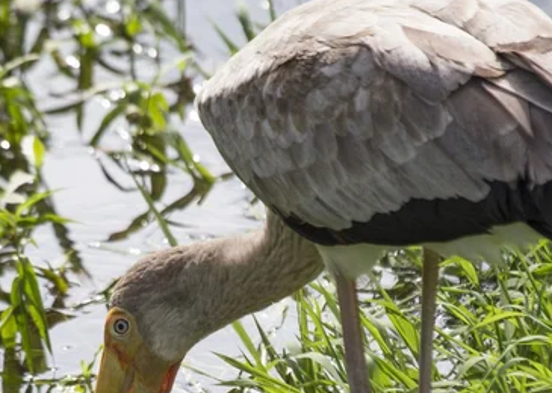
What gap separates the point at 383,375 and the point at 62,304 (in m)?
2.23

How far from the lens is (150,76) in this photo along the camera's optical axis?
13.1 m

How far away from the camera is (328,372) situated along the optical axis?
868 cm

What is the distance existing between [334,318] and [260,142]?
5.54ft

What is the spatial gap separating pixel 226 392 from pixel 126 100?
103 inches

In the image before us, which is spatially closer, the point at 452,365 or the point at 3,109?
the point at 452,365

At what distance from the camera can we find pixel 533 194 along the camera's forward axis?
6470 mm

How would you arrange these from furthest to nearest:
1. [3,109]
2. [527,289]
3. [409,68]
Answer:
[3,109] > [527,289] > [409,68]

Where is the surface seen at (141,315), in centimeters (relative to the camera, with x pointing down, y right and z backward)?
(32, -36, -865)

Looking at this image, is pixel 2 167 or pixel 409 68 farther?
pixel 2 167

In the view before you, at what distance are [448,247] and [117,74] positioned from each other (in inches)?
232

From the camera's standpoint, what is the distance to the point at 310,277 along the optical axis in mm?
8515

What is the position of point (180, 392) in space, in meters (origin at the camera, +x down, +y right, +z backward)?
(0.59, -0.28, -9.68)

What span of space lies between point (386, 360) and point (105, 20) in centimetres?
537

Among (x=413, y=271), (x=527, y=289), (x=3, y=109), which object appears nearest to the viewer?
(x=527, y=289)

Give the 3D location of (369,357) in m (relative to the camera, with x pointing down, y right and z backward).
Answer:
(0.42, 0.25, -8.52)

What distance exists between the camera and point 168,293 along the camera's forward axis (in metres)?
8.62

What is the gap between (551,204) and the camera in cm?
640

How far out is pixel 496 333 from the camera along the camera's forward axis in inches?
330

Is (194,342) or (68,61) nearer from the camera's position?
(194,342)

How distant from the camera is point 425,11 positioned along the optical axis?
741 centimetres

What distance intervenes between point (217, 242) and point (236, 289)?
22cm

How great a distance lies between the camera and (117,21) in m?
13.8
